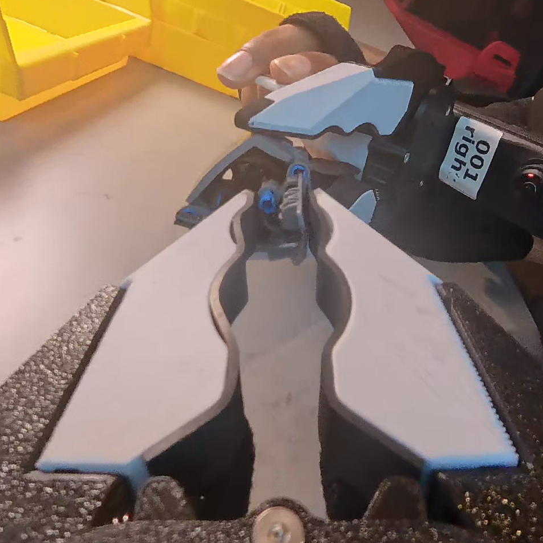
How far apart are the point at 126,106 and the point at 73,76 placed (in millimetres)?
62

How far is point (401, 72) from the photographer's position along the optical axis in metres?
0.192

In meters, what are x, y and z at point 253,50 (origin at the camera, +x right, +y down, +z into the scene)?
(-0.008, -0.098, 0.195)

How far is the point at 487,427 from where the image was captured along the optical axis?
6.9cm

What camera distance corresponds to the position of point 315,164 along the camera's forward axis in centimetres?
23.3

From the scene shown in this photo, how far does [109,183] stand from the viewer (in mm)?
325

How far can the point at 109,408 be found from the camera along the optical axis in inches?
2.88

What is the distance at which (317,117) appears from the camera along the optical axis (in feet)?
0.524

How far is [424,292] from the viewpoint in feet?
0.306

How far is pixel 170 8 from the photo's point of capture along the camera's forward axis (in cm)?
45.2

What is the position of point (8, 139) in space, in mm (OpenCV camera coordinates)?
(-184, -95, 327)

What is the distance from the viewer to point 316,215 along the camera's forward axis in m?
0.124

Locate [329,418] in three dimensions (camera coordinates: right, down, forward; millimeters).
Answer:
(10, 23, 76)
